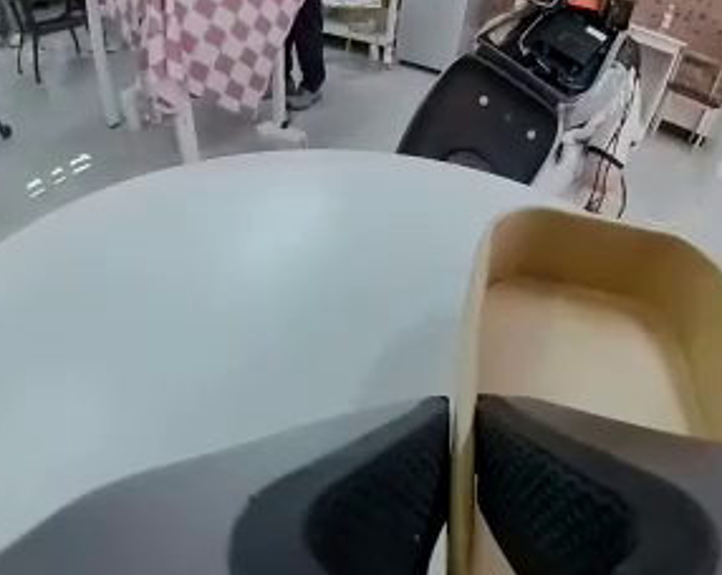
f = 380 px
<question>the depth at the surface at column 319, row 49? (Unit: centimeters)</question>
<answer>About 169.4 cm.</answer>
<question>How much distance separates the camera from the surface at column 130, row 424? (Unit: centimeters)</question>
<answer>About 15.3 cm.</answer>
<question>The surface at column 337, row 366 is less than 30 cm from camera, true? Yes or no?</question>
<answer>Yes.</answer>
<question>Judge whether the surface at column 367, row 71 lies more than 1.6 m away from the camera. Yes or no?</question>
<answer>Yes.</answer>
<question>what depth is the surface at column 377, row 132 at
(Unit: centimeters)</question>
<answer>About 171.7 cm.</answer>
